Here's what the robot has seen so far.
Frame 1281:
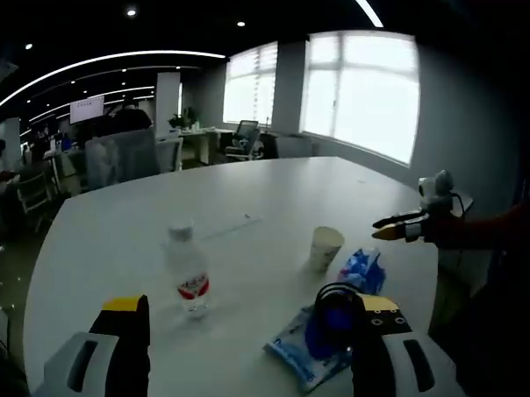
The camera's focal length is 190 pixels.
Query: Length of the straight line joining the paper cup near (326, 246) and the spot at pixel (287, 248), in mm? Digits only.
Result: 111
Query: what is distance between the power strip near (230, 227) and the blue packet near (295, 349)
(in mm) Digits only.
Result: 356
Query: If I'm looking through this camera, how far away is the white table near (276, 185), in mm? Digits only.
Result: 785
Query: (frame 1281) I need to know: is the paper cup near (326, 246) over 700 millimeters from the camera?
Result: No.
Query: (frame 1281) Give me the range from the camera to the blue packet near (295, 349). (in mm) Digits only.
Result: 211
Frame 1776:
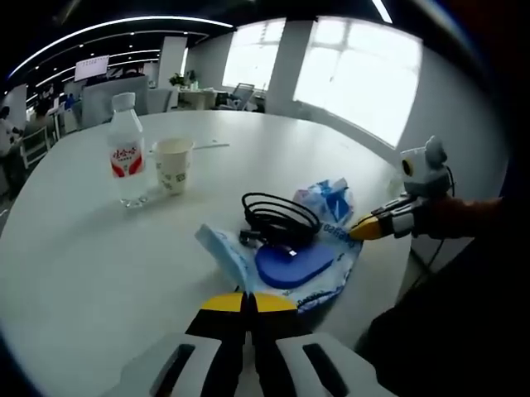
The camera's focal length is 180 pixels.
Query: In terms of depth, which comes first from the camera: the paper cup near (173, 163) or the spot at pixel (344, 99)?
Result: paper cup near (173, 163)
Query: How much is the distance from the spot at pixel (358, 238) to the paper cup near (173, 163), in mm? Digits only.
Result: 291
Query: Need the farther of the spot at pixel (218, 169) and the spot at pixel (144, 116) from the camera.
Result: spot at pixel (144, 116)
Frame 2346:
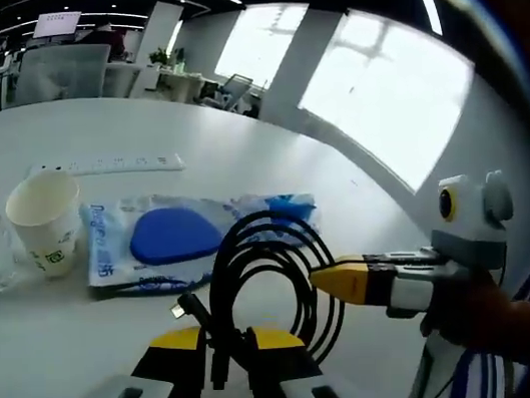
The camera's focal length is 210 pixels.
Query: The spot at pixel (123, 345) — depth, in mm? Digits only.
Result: 116
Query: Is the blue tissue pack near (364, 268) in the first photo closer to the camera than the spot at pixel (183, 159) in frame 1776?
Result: No.
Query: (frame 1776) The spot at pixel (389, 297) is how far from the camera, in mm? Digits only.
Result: 196
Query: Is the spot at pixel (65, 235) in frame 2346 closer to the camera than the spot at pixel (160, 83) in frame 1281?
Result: Yes.
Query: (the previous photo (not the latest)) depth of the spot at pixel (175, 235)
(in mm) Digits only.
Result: 224
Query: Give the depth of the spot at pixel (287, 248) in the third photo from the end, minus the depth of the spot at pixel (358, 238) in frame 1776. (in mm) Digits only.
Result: 227
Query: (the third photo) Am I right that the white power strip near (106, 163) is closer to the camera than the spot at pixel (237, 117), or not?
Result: Yes.
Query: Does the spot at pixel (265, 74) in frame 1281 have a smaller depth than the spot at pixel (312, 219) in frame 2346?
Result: No.
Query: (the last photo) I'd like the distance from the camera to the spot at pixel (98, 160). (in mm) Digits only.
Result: 288
